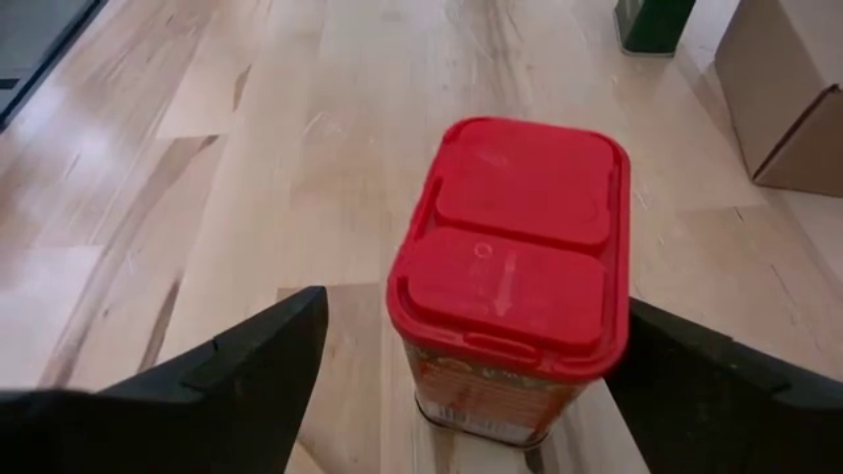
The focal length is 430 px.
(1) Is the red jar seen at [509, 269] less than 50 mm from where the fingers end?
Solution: Yes
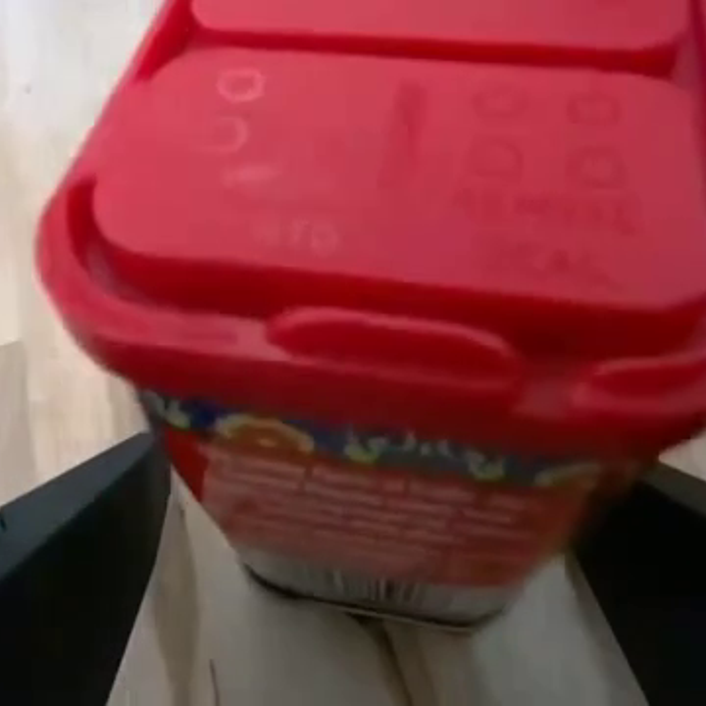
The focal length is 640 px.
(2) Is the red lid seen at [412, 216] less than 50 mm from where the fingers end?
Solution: No
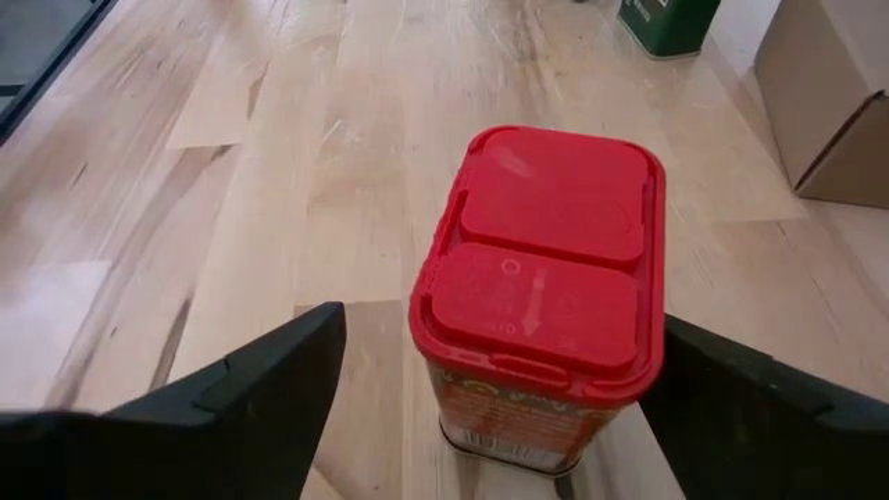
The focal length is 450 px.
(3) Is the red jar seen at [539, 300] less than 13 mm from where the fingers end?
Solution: No
